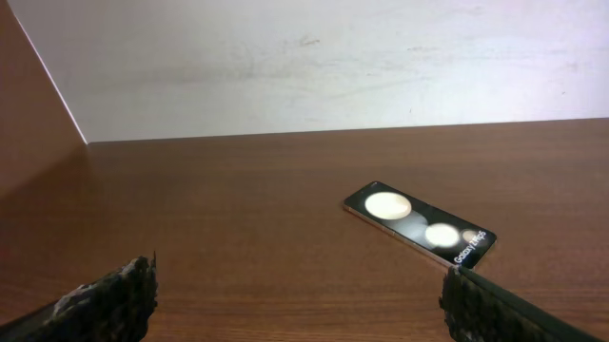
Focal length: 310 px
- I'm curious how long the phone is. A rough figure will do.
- 17cm.
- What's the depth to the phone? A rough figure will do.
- 34cm.
